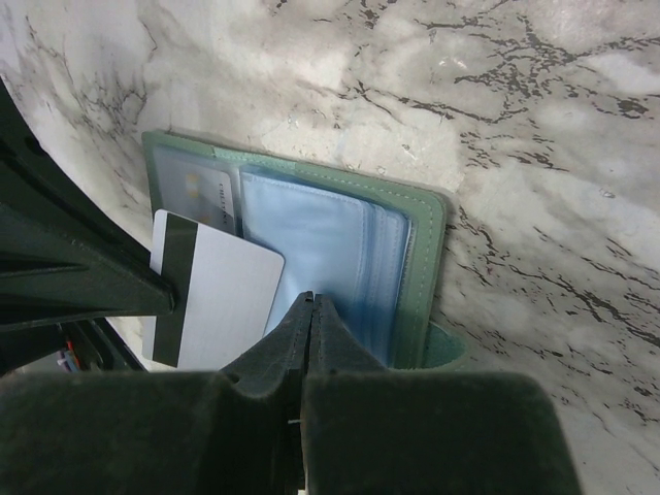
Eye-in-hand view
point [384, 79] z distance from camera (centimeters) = 12
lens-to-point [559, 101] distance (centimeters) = 9
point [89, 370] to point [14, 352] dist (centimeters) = 7
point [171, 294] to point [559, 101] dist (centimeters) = 15
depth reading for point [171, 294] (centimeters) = 17
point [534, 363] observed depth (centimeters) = 11
